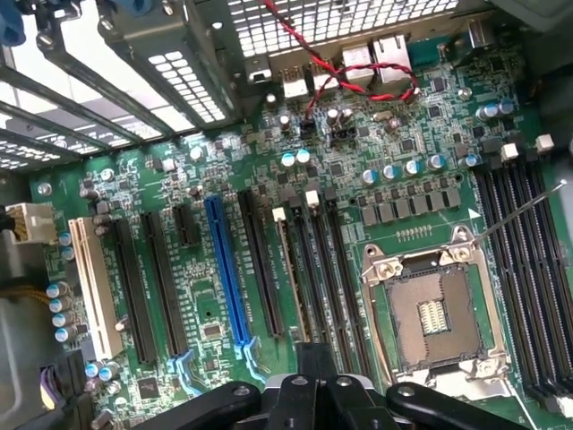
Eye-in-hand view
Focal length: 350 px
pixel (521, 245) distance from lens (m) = 0.210
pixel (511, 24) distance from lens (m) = 0.210
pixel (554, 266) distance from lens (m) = 0.209
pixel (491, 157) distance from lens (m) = 0.198
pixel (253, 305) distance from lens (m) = 0.220
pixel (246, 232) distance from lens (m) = 0.211
